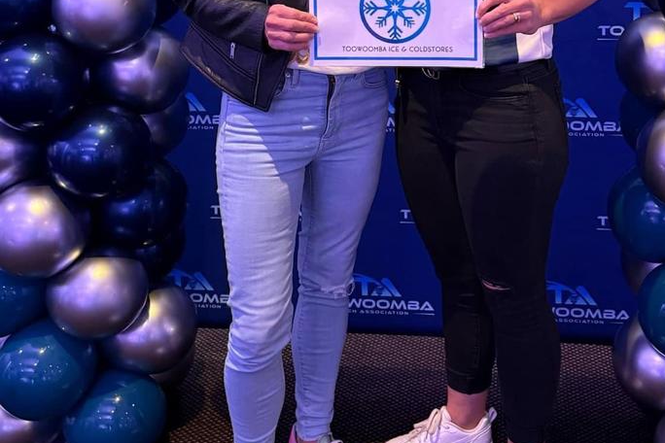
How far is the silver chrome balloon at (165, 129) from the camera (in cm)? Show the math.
Edges: (144, 123), (188, 102)
Actual size ≈ 12.5 cm
Apparent size = √((188 − 144)² + (123 − 102)²) = 49 px
Focal length ≈ 890 px
Depth = focal length × actual size / apparent size = 890 × 12.5 / 49 = 227.0 cm
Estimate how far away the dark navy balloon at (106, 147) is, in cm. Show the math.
Edges: (45, 152), (153, 152)
Actual size ≈ 24.3 cm
Apparent size = 153 − 45 = 108 px
Depth = focal length × actual size / apparent size = 890 × 24.3 / 108 = 200.2 cm
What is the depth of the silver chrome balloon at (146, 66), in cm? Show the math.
Edges: (102, 95), (181, 49)
Actual size ≈ 21.4 cm
Apparent size = √((181 − 102)² + (95 − 49)²) = 91 px
Depth = focal length × actual size / apparent size = 890 × 21.4 / 91 = 209.3 cm
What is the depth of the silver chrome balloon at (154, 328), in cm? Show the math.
Edges: (185, 292), (116, 366)
Actual size ≈ 25.3 cm
Apparent size = √((185 − 116)² + (366 − 292)²) = 101 px
Depth = focal length × actual size / apparent size = 890 × 25.3 / 101 = 222.9 cm
